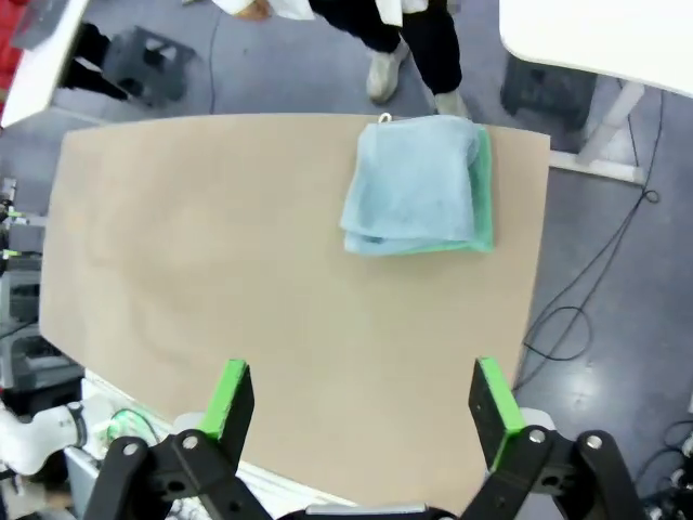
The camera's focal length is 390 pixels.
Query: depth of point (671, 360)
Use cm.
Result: About 108 cm from the camera.
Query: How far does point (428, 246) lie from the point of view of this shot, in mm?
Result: That's 496 mm.
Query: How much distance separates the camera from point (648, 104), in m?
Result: 1.11 m from the camera.
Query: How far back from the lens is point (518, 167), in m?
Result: I'd estimate 0.49 m.
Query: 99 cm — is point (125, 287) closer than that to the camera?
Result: Yes.
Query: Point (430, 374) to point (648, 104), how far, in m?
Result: Close to 1.45 m.
